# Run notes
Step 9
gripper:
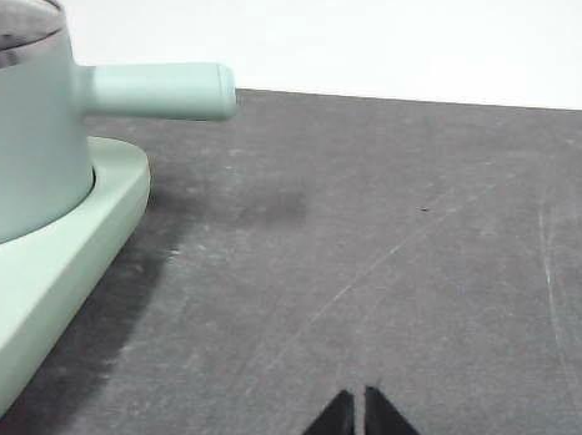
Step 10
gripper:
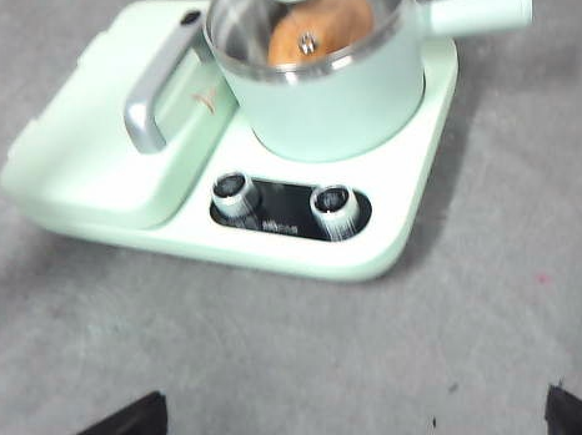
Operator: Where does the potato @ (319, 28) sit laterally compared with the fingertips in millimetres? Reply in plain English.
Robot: Centering the tool tip on the potato @ (319, 28) calls for a sideways translation of 26 millimetres left.
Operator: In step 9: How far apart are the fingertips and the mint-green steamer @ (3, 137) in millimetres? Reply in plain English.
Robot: From the end effector fingertips to the mint-green steamer @ (3, 137) it is 225 millimetres.
